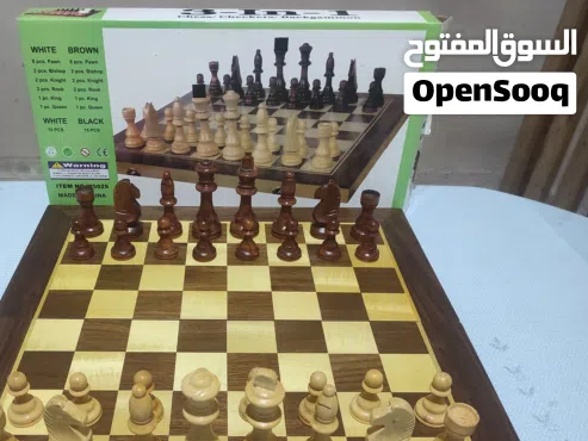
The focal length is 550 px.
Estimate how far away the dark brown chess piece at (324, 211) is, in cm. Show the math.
Edges: (331, 180), (321, 239)
Physical size ≈ 7.4 cm
Size in the image = √((331 − 321)² + (239 − 180)²) = 60 px
Distance from the camera = focal length × physical size ÷ size in the image = 550 × 7.4 ÷ 60 = 67.8 cm
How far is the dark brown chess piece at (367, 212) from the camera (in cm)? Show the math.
Edges: (373, 189), (358, 240)
Physical size ≈ 6.6 cm
Size in the image = √((373 − 358)² + (240 − 189)²) = 53 px
Distance from the camera = focal length × physical size ÷ size in the image = 550 × 6.6 ÷ 53 = 68.5 cm
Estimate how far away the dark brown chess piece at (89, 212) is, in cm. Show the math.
Edges: (81, 185), (94, 237)
Physical size ≈ 6.7 cm
Size in the image = √((94 − 81)² + (237 − 185)²) = 54 px
Distance from the camera = focal length × physical size ÷ size in the image = 550 × 6.7 ÷ 54 = 68.2 cm
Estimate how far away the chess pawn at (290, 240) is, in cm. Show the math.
Edges: (291, 220), (295, 260)
Physical size ≈ 4.9 cm
Size in the image = √((295 − 291)² + (260 − 220)²) = 40 px
Distance from the camera = focal length × physical size ÷ size in the image = 550 × 4.9 ÷ 40 = 67.4 cm
